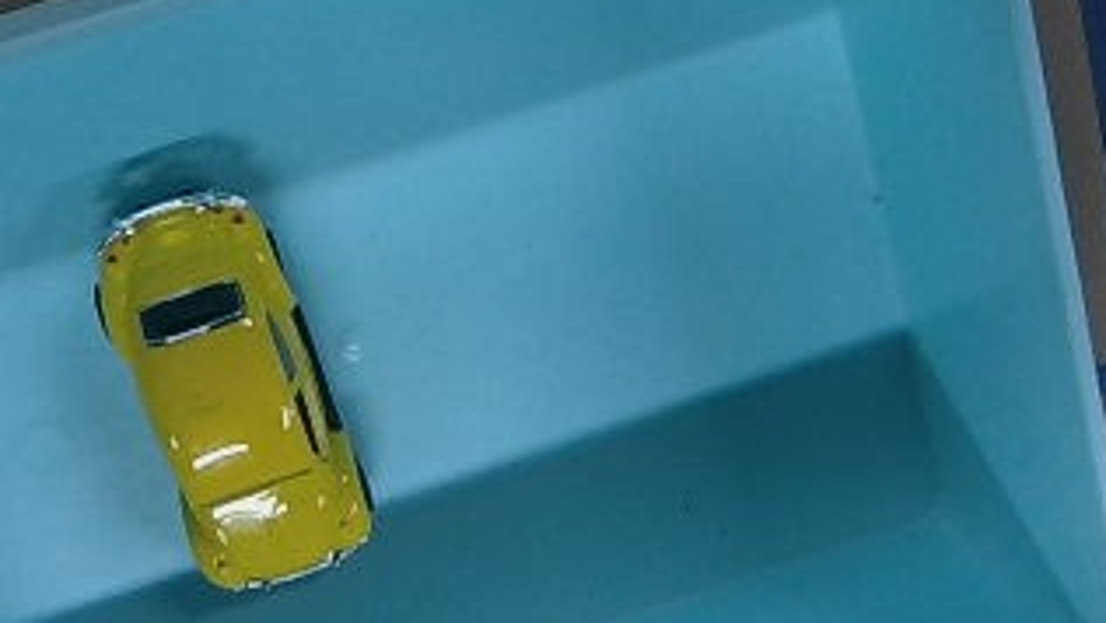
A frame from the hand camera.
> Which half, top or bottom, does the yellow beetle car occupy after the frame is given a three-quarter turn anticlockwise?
top
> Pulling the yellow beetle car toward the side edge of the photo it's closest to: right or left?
left
